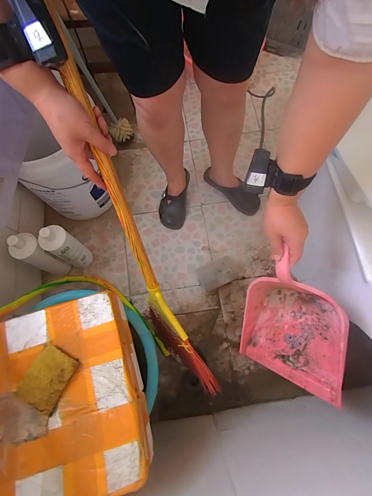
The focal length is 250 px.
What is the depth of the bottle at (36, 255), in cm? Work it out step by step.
Endpoints: (6, 239), (72, 267)
Physical size ≈ 21.2 cm
Size in the image = √((72 − 6)² + (267 − 239)²) = 72 px
Depth = focal length × physical size ÷ size in the image = 250 × 21.2 ÷ 72 = 73.6 cm
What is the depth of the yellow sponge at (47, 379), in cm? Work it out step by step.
Endpoints: (63, 350), (30, 406)
Physical size ≈ 10.4 cm
Size in the image = √((63 − 30)² + (406 − 350)²) = 65 px
Depth = focal length × physical size ÷ size in the image = 250 × 10.4 ÷ 65 = 40.0 cm
